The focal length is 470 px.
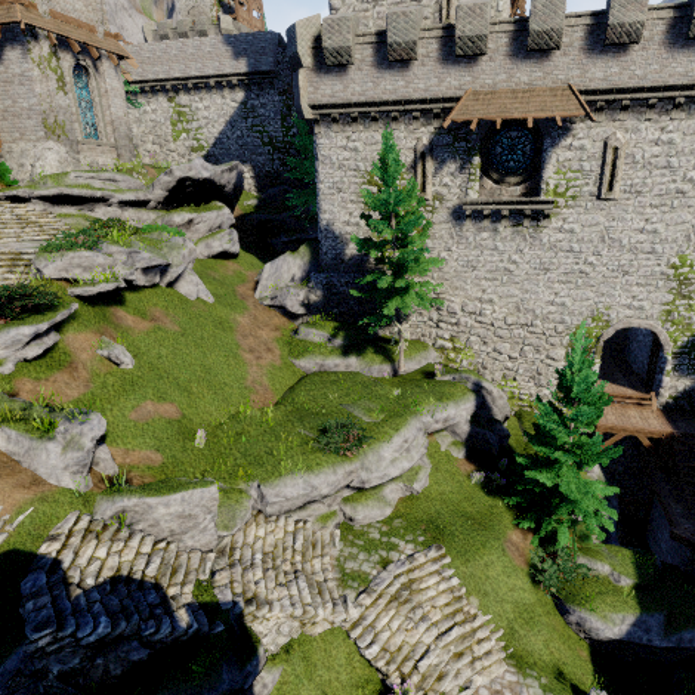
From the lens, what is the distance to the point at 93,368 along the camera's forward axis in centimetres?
1694

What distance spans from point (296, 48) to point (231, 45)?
710 inches

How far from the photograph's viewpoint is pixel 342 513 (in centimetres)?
1743

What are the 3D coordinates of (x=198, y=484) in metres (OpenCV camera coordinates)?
(-4.34, 4.05, 14.30)

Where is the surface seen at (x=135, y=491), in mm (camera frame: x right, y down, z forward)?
(-5951, 4090, 13820)

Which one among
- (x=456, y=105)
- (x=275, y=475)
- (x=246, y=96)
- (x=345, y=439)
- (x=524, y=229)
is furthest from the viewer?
(x=246, y=96)

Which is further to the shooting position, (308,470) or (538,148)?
(538,148)

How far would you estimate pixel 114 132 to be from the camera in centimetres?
2904

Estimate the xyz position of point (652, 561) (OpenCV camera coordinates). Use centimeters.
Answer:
(1098, 768, 1608)

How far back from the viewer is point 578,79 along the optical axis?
1944 centimetres

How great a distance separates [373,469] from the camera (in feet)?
56.4

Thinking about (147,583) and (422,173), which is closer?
(147,583)

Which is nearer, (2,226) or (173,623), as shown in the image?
(173,623)

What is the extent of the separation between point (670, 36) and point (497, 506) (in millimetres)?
19794

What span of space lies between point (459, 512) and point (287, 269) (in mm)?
16031

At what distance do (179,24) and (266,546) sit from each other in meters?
62.5

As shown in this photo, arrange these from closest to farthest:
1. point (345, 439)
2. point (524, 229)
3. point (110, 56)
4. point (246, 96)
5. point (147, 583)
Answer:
point (147, 583) → point (345, 439) → point (524, 229) → point (110, 56) → point (246, 96)

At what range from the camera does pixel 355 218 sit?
2477 centimetres

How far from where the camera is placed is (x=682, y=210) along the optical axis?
19891 millimetres

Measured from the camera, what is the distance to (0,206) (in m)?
23.5

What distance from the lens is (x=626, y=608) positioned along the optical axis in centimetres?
1479

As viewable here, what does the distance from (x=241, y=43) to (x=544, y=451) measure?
1426 inches

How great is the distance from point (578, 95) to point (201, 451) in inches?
811
